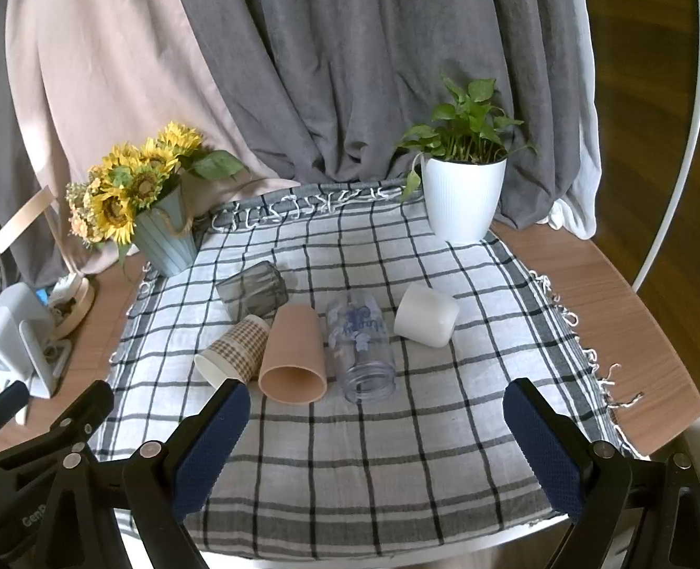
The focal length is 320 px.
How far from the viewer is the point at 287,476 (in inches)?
11.43

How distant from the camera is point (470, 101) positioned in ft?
1.17

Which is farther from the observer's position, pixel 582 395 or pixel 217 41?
pixel 217 41

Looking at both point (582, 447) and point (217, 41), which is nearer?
point (582, 447)

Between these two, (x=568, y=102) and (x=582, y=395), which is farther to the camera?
(x=568, y=102)

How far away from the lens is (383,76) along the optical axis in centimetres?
45.7

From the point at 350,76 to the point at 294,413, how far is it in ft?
1.70

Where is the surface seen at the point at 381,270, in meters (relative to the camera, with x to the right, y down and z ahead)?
(0.049, -0.022, 0.505)

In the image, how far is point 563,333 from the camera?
14.09 inches

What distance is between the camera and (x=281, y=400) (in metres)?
0.35

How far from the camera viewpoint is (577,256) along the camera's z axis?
473mm

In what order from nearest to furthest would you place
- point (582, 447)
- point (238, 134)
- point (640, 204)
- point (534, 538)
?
1. point (582, 447)
2. point (534, 538)
3. point (640, 204)
4. point (238, 134)

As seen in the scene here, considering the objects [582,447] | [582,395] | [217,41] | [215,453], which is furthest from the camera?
[217,41]

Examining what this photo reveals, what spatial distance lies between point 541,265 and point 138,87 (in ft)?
2.67

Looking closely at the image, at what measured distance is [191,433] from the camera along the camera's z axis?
76mm

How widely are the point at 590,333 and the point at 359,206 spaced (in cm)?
48.0

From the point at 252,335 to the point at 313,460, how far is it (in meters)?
0.16

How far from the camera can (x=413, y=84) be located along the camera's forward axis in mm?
524

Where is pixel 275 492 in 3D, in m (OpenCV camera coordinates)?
(-0.081, 0.213, 0.277)

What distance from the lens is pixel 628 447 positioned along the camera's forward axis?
0.740ft

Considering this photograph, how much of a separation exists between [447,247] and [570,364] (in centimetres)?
28.0

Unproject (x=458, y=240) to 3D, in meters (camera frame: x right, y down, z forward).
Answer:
(0.184, -0.076, 0.526)

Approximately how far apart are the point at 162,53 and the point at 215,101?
6.59 inches
